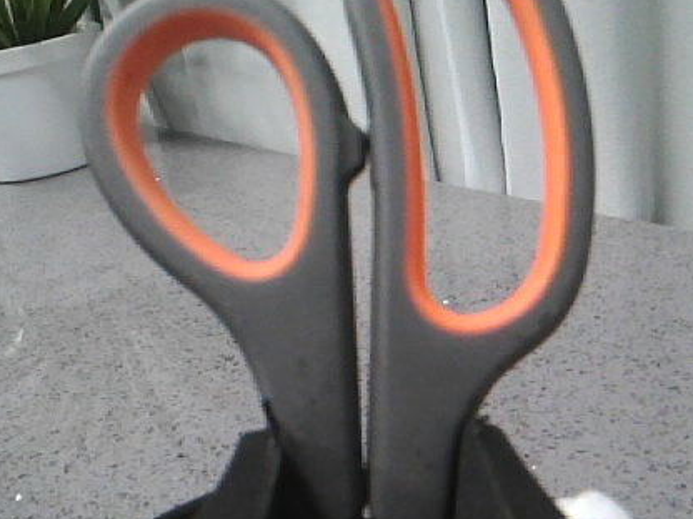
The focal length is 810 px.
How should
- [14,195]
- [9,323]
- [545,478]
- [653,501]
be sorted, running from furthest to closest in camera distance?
1. [14,195]
2. [9,323]
3. [545,478]
4. [653,501]

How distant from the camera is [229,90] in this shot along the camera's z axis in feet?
2.767

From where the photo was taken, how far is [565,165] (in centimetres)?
11.1

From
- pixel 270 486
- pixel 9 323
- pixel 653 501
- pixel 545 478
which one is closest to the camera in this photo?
pixel 270 486

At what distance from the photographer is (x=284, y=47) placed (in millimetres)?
105

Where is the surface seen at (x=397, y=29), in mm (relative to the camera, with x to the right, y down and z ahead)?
(7, -30, 108)

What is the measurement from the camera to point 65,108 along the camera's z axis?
840mm

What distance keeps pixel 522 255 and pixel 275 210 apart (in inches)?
8.82

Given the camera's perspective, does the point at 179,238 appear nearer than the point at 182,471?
Yes

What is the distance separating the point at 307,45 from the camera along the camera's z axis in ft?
0.347

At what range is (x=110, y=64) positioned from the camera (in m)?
0.105

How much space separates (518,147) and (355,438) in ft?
1.586

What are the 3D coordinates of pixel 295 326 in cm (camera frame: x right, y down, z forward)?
(-0.7, 0.9, 10.6)

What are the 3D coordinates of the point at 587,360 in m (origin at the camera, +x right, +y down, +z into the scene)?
(0.110, 0.046, 0.369)

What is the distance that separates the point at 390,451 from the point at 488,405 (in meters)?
0.252

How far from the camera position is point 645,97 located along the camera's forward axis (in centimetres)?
49.9

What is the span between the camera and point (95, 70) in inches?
4.17

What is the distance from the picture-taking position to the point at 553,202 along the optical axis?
11.2 centimetres

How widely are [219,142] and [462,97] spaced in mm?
381

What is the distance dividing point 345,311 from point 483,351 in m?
0.019

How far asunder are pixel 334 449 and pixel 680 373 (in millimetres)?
283

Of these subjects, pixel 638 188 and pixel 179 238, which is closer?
pixel 179 238
